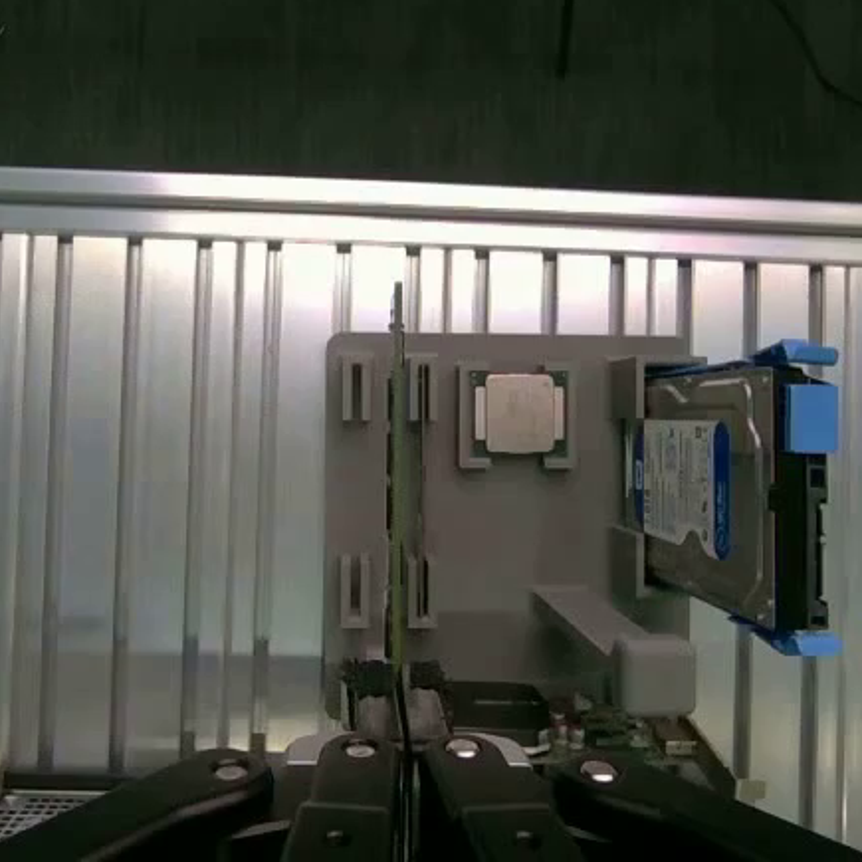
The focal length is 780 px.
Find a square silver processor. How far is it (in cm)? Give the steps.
Pixel: (520, 401)
Edges: (521, 375), (521, 452)
Apparent size = 452 − 375 = 77 px
Real size ≈ 4.2 cm
Distance = focal length × real size / apparent size = 780 × 4.2 / 77 = 42.5 cm
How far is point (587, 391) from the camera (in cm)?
44.1
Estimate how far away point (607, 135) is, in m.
1.321
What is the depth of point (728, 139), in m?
1.334
